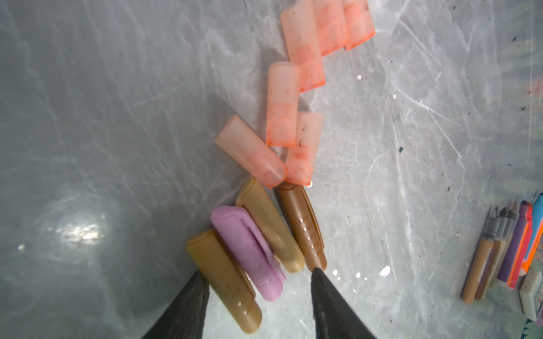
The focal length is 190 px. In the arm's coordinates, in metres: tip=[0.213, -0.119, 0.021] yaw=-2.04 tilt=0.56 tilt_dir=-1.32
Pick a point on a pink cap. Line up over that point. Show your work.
Pink cap: at (238, 140)
Going straight down, the gripper lands at: (258, 281)
Gap right in the image ≈ -0.008 m
Gap up in the image ≈ 0.064 m
Image right, in the arm's axes = (cos(yaw), sin(yaw)) = (cos(-2.04), sin(-2.04)) = (-0.452, -0.892)
Image up, in the arm's axes = (-sin(yaw), cos(yaw)) = (0.892, -0.452)
Move = gap right × image right + gap up × image up = -0.008 × (-0.452, -0.892) + 0.064 × (0.892, -0.452) = (0.061, -0.022) m
Target = tip + move = (0.213, -0.119) + (0.061, -0.022) = (0.274, -0.141) m
Length of the move = √(0.061² + (-0.022)²) = 0.065 m
Already lined up (within 0.02 m)? 0.065 ≥ 0.02, so no
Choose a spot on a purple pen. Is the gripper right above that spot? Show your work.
Purple pen: at (240, 233)
Going straight down, the gripper lands at: (258, 281)
Gap right in the image ≈ -0.009 m
Gap up in the image ≈ 0.024 m
Image right, in the arm's axes = (cos(yaw), sin(yaw)) = (cos(-2.04), sin(-2.04)) = (-0.452, -0.892)
Image up, in the arm's axes = (-sin(yaw), cos(yaw)) = (0.892, -0.452)
Move = gap right × image right + gap up × image up = -0.009 × (-0.452, -0.892) + 0.024 × (0.892, -0.452) = (0.025, -0.003) m
Target = tip + move = (0.213, -0.119) + (0.025, -0.003) = (0.238, -0.122) m
Length of the move = √(0.025² + (-0.003)²) = 0.025 m
Lined up (within 0.02 m)? 0.025 ≥ 0.02, so no
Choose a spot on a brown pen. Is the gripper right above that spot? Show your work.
Brown pen: at (295, 202)
Going straight down, the gripper lands at: (258, 281)
Gap right in the image ≈ 0.024 m
Gap up in the image ≈ 0.034 m
Image right, in the arm's axes = (cos(yaw), sin(yaw)) = (cos(-2.04), sin(-2.04)) = (-0.452, -0.892)
Image up, in the arm's axes = (-sin(yaw), cos(yaw)) = (0.892, -0.452)
Move = gap right × image right + gap up × image up = 0.024 × (-0.452, -0.892) + 0.034 × (0.892, -0.452) = (0.019, -0.037) m
Target = tip + move = (0.213, -0.119) + (0.019, -0.037) = (0.232, -0.156) m
Length of the move = √(0.019² + (-0.037)²) = 0.042 m
Lined up (within 0.02 m)? 0.042 ≥ 0.02, so no
